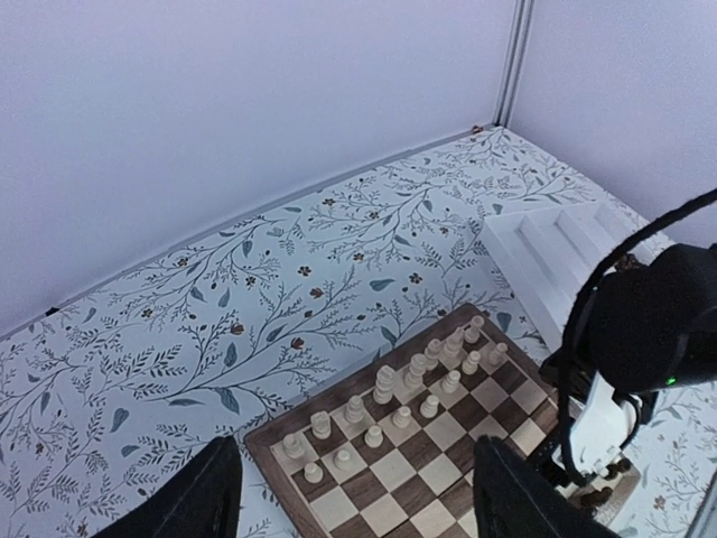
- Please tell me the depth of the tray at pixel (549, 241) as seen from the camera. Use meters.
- That's 0.540m.
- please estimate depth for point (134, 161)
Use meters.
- 0.420m from the camera.
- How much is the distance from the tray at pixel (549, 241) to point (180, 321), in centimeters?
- approx 53.4cm
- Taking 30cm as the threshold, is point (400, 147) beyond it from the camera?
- yes
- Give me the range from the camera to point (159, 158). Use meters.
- Its depth is about 0.441m.
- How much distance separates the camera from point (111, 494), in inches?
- About 11.0in from the camera.
